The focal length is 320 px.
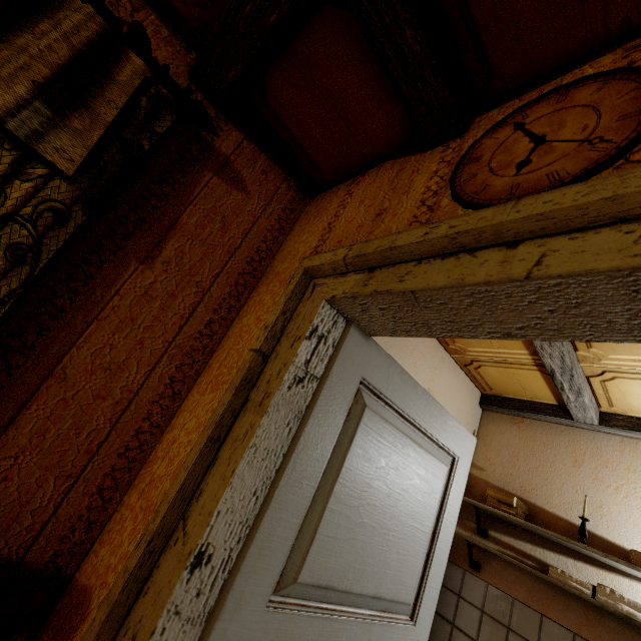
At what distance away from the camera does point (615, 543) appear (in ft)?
6.98

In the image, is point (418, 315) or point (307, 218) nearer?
point (418, 315)

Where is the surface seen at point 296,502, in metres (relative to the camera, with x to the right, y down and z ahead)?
(-0.07, 0.53, 0.93)

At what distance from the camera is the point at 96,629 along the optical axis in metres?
0.77

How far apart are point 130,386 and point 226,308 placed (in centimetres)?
49

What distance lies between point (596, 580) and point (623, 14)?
117 inches

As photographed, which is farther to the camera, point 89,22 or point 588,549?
point 588,549

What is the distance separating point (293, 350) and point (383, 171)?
2.91ft

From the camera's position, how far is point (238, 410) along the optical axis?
1.00 m

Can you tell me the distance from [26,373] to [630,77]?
1.83 m

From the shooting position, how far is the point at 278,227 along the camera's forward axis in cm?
166

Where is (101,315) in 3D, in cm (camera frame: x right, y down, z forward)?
(-79, -2, 116)

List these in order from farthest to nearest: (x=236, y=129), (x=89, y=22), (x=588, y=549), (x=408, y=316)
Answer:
(x=588, y=549) > (x=236, y=129) > (x=89, y=22) > (x=408, y=316)

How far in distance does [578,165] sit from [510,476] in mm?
2817

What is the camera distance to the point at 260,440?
2.93 ft

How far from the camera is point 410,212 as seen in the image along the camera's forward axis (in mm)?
1036

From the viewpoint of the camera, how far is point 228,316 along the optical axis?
1473mm

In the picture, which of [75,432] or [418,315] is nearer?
[418,315]

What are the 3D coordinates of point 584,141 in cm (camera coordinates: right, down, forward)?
(59, -40, 72)

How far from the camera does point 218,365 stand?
1.32 m

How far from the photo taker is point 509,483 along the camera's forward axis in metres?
2.69

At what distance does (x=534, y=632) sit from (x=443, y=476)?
1753 mm

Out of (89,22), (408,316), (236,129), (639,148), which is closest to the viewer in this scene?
(639,148)
